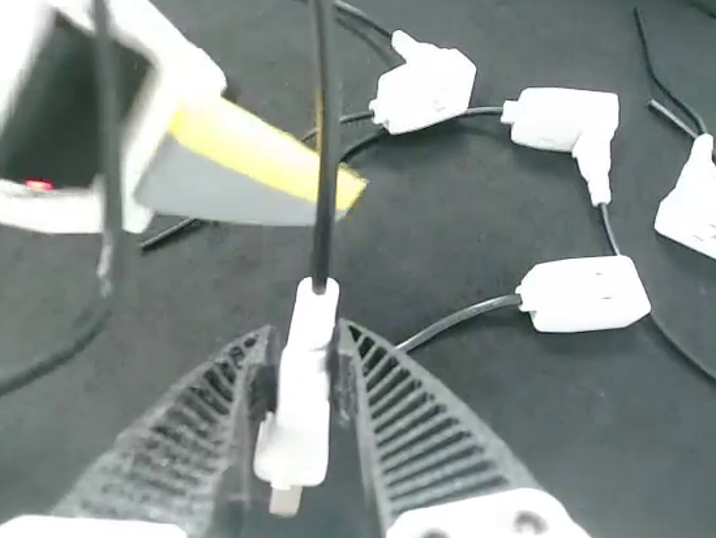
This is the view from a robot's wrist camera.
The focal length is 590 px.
true distance the outlet socket at (582, 295) to the white two-prong plug at (294, 427): 18.1 centimeters
depth order the outlet socket at (582, 295) vs the white two-prong plug at (294, 427) - farther: the outlet socket
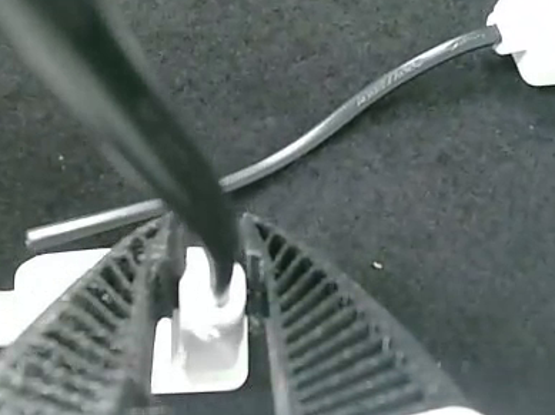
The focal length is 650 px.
true distance the surface at (428, 178) to the surface at (367, 174): 1.6 centimeters
depth order the surface at (121, 323) vs the surface at (527, 331) - farther: the surface at (527, 331)
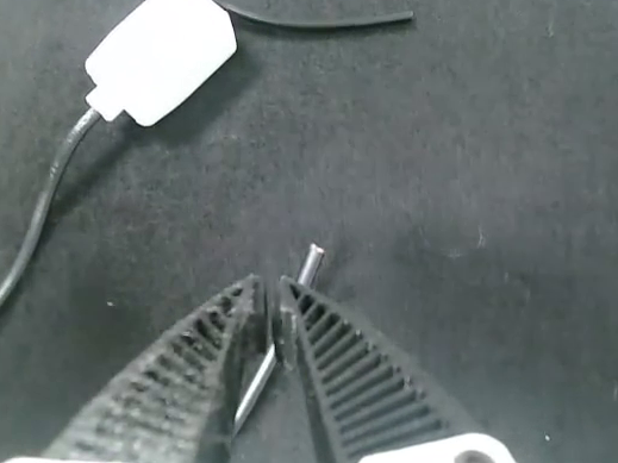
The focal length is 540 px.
true distance the white socket block at (163, 51) to the surface at (47, 396): 12.5 centimeters
